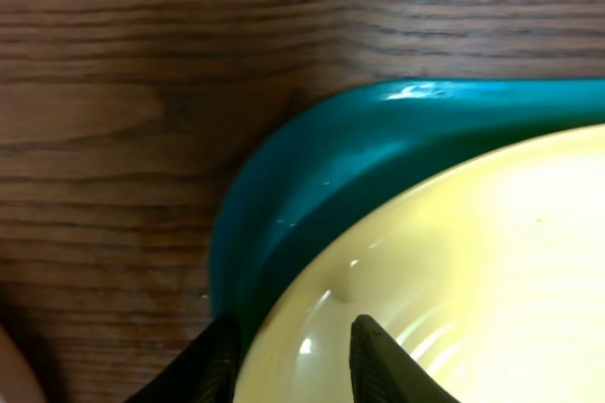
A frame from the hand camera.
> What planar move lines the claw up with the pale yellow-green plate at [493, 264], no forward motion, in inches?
For the TCP to aim directly at the pale yellow-green plate, the required in-plane correction is 2 inches to the right and 0 inches up.
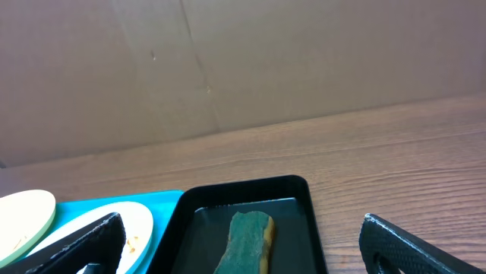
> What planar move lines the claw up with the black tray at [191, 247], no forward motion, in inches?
For the TCP to aim directly at the black tray, the required in-plane correction is 3 inches to the left and 8 inches down.
